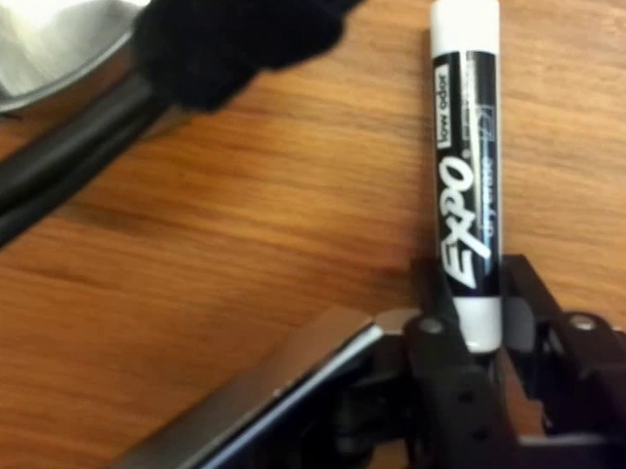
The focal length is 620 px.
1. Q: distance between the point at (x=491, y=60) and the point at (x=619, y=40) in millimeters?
54 millimetres
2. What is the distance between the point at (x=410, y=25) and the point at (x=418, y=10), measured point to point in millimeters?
5 millimetres
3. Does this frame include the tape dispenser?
no
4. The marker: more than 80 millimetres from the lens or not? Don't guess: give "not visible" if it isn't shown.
yes
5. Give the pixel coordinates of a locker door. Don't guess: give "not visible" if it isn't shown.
not visible
